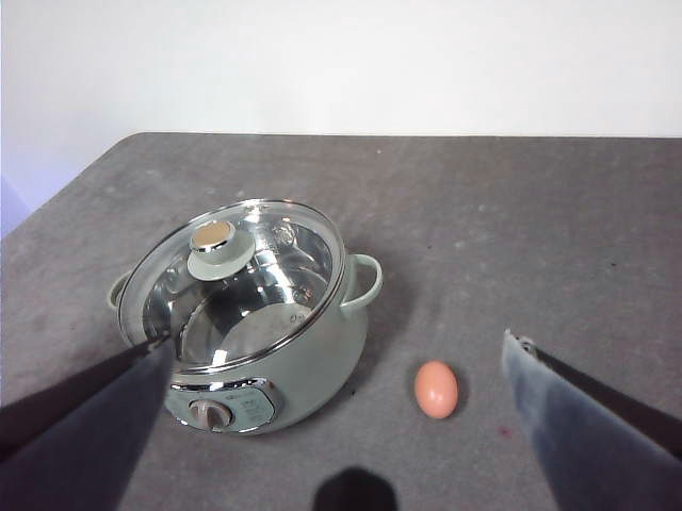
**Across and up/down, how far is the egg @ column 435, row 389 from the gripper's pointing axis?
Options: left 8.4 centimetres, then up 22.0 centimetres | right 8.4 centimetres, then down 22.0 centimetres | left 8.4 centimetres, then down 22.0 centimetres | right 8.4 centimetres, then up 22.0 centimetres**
right 8.4 centimetres, then down 22.0 centimetres

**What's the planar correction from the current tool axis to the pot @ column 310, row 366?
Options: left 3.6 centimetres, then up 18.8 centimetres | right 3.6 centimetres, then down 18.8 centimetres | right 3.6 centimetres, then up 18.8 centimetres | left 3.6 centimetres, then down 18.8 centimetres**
left 3.6 centimetres, then down 18.8 centimetres

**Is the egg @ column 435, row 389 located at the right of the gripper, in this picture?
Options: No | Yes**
Yes

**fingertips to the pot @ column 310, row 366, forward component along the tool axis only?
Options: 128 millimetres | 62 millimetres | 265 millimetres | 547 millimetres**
265 millimetres

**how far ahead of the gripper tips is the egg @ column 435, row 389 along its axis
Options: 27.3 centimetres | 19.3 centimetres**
27.3 centimetres

